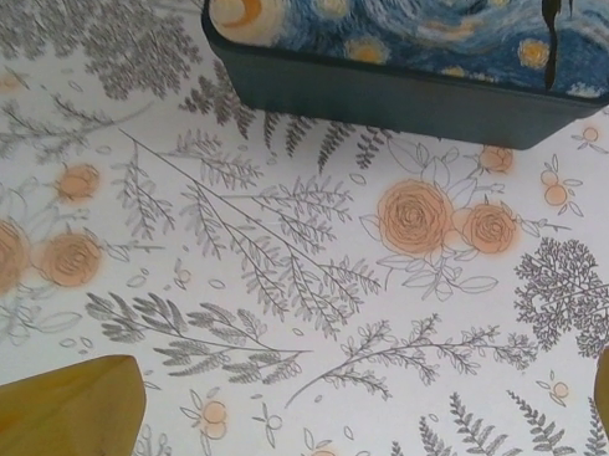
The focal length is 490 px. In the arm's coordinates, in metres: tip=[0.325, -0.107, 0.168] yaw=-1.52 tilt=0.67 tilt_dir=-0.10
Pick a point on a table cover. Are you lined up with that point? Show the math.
Table cover: pixel (351, 307)
Where the gripper would land if lowered straight down: (332, 326)
Error right in the picture ≈ 0.009 m
Error up in the picture ≈ 0.010 m
Picture right, in the arm's axes = (cos(yaw), sin(yaw)) = (cos(-1.52), sin(-1.52)) = (0.051, -0.999)
Picture up, in the arm's axes = (-sin(yaw), cos(yaw)) = (0.999, 0.051)
Move = error right · picture right + error up · picture up = 0.009 · (0.051, -0.999) + 0.010 · (0.999, 0.051) = (0.010, -0.008) m
Target = tip + move = (0.325, -0.107) + (0.010, -0.008) = (0.335, -0.115) m
Length of the move = √(0.010² + (-0.008)²) = 0.013 m
Lined up (within 0.02 m)? 0.013 < 0.02, so yes
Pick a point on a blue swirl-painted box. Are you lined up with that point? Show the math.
Blue swirl-painted box: pixel (461, 18)
Where the gripper would land if lowered straight down: (332, 326)
Error right in the picture ≈ 0.049 m
Error up in the picture ≈ 0.126 m
Picture right, in the arm's axes = (cos(yaw), sin(yaw)) = (cos(-1.52), sin(-1.52)) = (0.051, -0.999)
Picture up, in the arm's axes = (-sin(yaw), cos(yaw)) = (0.999, 0.051)
Move = error right · picture right + error up · picture up = 0.049 · (0.051, -0.999) + 0.126 · (0.999, 0.051) = (0.128, -0.043) m
Target = tip + move = (0.325, -0.107) + (0.128, -0.043) = (0.453, -0.150) m
Length of the move = √(0.128² + (-0.043)²) = 0.135 m
Lined up (within 0.02 m)? 0.135 ≥ 0.02, so no
